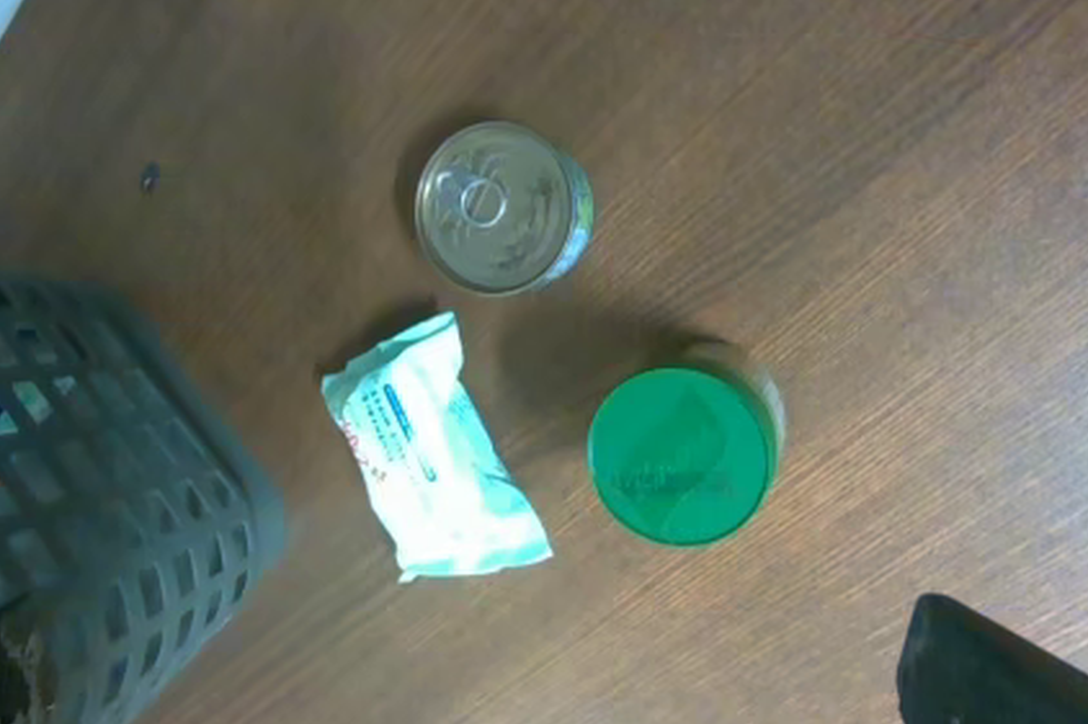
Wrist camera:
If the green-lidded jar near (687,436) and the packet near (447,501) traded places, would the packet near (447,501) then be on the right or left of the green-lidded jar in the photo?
Right.

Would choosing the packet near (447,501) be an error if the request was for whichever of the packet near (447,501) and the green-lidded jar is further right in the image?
Yes.

